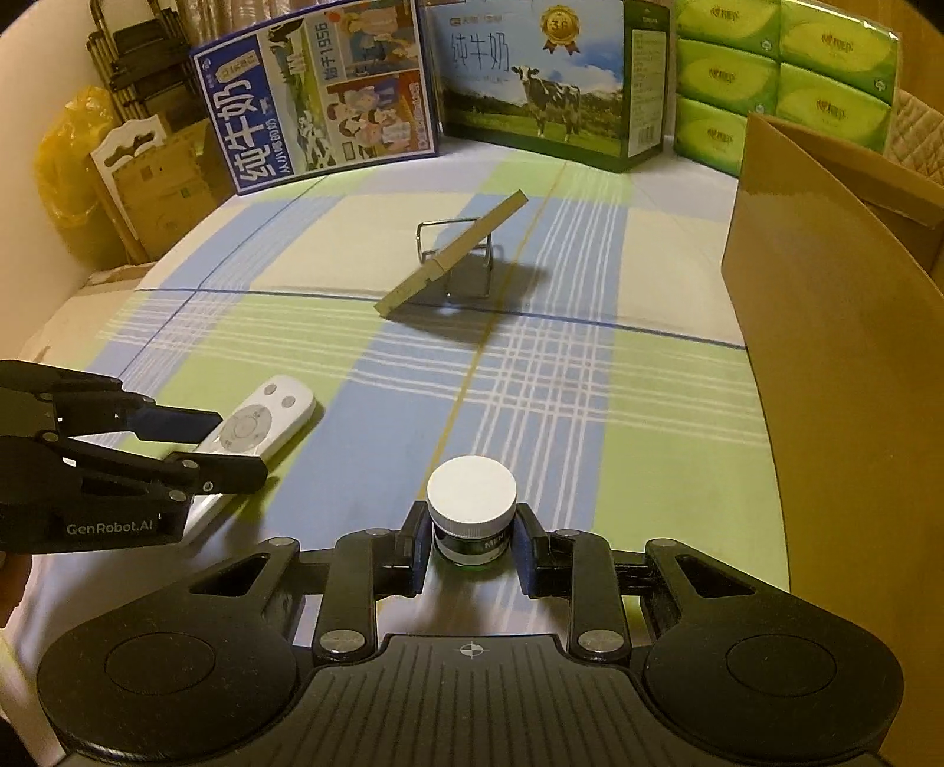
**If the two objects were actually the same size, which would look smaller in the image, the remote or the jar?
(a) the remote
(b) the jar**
(a)

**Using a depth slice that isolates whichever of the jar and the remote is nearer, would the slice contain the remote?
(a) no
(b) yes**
(a)

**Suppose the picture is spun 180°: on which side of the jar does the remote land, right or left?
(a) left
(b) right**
(b)

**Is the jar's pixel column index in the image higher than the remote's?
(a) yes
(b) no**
(a)

